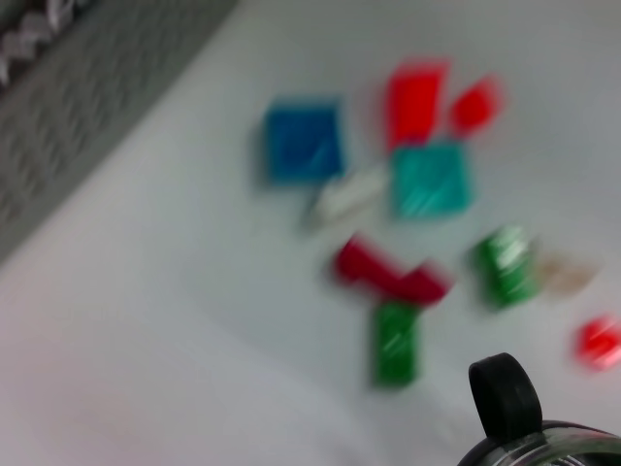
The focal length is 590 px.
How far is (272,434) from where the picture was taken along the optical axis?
240 millimetres

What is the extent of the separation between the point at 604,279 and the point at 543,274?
0.037m

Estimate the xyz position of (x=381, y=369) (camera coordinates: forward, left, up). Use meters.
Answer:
(0.254, -0.033, -0.057)

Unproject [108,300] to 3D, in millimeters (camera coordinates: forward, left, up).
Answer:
(240, 79, -25)

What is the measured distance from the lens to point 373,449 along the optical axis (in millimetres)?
250

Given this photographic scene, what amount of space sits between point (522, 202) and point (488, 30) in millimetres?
105

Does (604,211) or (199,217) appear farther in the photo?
(604,211)

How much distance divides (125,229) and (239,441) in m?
0.100

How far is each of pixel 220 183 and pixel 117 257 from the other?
0.057 metres

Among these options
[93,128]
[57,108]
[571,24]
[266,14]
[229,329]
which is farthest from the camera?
[571,24]

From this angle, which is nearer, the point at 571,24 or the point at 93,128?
the point at 93,128

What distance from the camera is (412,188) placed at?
285 millimetres

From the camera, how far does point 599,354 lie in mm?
296

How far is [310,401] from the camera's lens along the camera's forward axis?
249 mm

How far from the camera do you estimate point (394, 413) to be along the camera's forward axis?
10.15 inches

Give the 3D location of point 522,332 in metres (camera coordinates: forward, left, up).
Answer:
(0.289, -0.106, -0.046)

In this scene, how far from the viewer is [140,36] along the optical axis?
0.625ft

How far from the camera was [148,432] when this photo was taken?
22.8cm

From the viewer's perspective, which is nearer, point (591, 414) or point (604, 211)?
point (591, 414)

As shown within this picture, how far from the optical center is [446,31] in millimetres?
336

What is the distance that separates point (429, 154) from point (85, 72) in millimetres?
173

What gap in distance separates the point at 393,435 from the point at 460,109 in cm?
17.1

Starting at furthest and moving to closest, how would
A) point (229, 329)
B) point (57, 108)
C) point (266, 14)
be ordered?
point (266, 14), point (229, 329), point (57, 108)
